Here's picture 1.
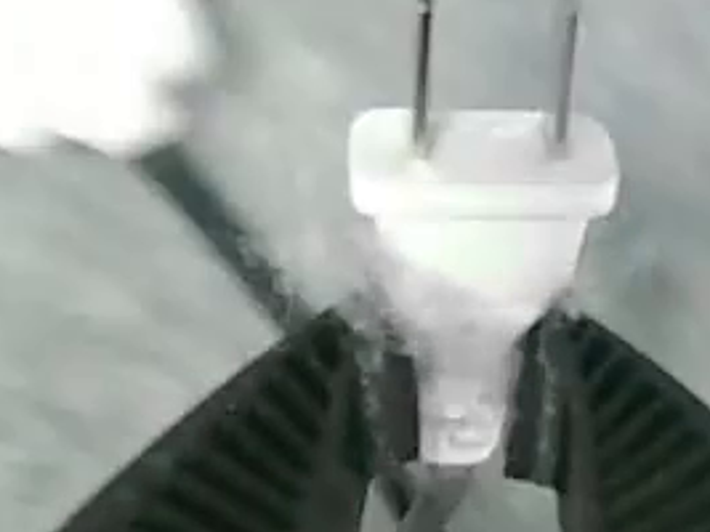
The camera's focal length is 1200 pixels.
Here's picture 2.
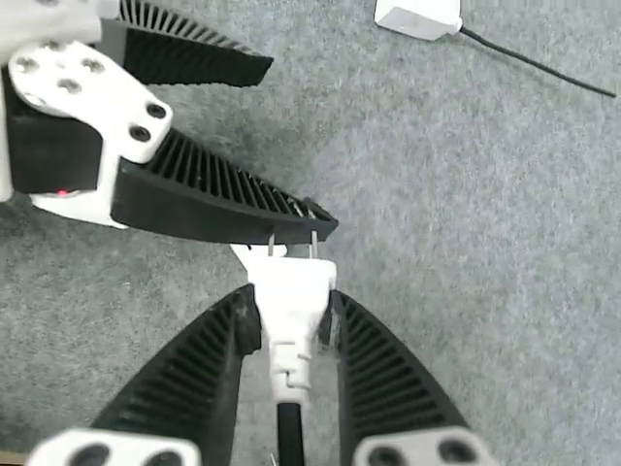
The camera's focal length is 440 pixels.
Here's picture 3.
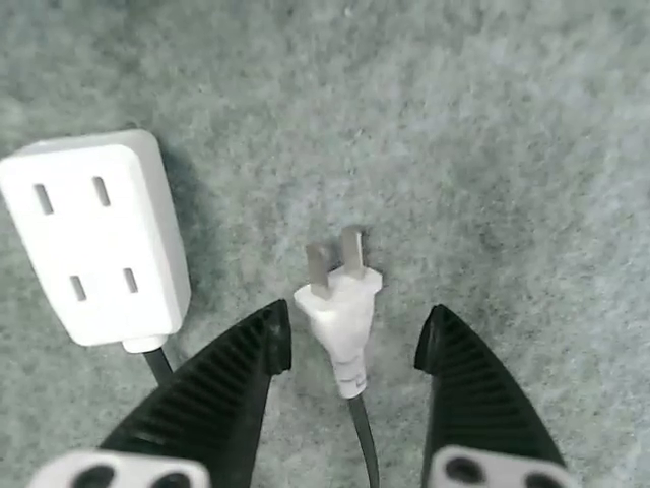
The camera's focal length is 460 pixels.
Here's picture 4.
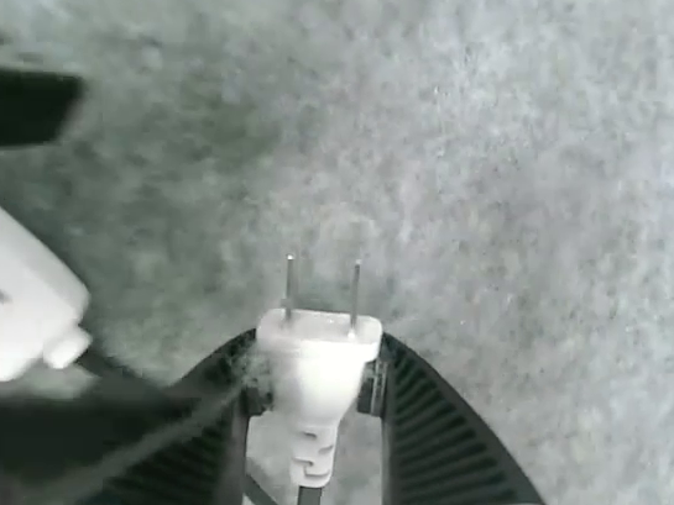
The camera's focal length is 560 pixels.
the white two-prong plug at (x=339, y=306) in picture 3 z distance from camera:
5.2 in
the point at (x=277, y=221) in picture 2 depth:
5.0 in
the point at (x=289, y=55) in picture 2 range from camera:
11.4 in
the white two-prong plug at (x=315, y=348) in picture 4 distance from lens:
4.5 in
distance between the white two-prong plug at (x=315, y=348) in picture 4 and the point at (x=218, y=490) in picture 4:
1.4 in
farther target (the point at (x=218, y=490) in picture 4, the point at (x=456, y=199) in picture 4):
The point at (x=456, y=199) in picture 4
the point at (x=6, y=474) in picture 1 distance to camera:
7.4 in
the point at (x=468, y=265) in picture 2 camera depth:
13.1 in
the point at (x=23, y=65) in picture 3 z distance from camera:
4.4 in
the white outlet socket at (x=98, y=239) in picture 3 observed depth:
4.3 in
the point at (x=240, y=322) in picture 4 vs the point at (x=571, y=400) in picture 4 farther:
The point at (x=571, y=400) in picture 4
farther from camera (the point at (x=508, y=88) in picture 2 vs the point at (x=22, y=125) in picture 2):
The point at (x=508, y=88) in picture 2
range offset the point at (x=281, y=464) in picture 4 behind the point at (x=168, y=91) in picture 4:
1.0 in
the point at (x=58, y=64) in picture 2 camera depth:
4.3 in
